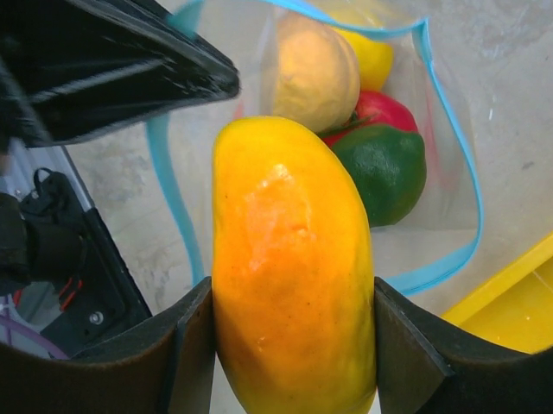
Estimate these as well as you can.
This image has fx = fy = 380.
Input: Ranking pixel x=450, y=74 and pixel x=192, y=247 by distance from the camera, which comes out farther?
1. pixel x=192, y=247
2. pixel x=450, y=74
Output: 1
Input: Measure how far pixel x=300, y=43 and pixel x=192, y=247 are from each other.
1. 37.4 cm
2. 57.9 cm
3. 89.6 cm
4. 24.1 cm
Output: 4
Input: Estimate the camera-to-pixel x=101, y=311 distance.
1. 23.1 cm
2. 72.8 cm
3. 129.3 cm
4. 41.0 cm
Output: 4
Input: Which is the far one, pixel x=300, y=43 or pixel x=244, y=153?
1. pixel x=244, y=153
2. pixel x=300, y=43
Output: 2
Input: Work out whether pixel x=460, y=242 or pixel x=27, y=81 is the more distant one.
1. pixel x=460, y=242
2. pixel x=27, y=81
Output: 1
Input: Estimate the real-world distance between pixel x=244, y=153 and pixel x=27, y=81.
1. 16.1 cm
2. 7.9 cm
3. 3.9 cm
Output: 2
